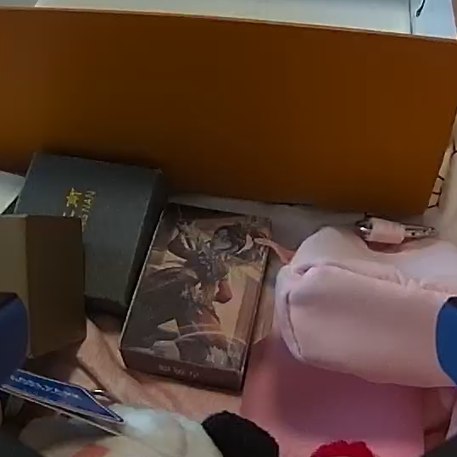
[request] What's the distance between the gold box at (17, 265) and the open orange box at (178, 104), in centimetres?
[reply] In the real scene, the gold box at (17, 265) and the open orange box at (178, 104) are separated by 10.8 cm, point to point.
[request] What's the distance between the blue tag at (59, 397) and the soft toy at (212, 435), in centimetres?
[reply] In the real scene, the blue tag at (59, 397) and the soft toy at (212, 435) are separated by 6.0 cm, point to point.
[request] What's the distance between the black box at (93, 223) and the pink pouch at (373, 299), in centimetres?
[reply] In the real scene, the black box at (93, 223) and the pink pouch at (373, 299) are separated by 15.5 cm, point to point.
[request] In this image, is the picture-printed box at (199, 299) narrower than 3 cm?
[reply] No
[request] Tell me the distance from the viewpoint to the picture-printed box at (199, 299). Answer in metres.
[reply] The z-distance from the camera to the picture-printed box at (199, 299) is 0.294 m.
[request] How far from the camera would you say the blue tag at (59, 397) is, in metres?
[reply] Along the camera's viewing axis, the blue tag at (59, 397) is 0.207 m out.
